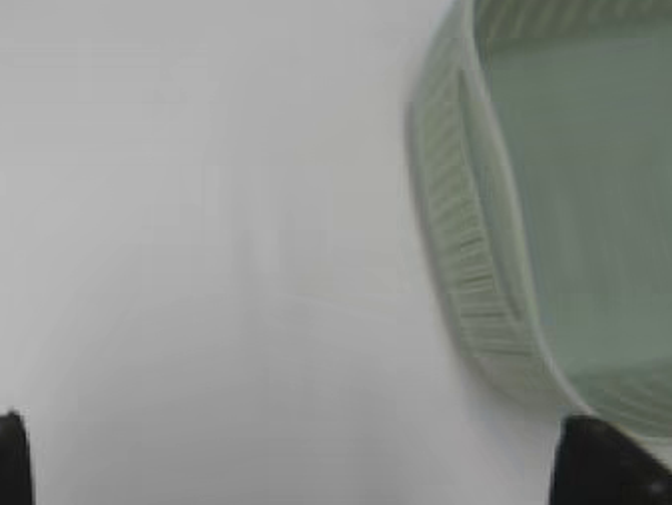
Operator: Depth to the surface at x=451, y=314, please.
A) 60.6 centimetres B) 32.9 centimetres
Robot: B)
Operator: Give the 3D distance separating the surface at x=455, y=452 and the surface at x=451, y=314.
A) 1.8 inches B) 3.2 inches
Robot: A)
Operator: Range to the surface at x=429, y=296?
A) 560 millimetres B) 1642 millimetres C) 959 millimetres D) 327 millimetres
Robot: D)
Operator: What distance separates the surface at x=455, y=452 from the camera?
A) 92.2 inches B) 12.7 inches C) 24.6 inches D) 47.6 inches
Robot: B)
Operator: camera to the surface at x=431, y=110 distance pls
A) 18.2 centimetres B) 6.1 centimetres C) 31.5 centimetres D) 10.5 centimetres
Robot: C)
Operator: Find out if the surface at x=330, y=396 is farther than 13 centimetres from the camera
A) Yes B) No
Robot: A)
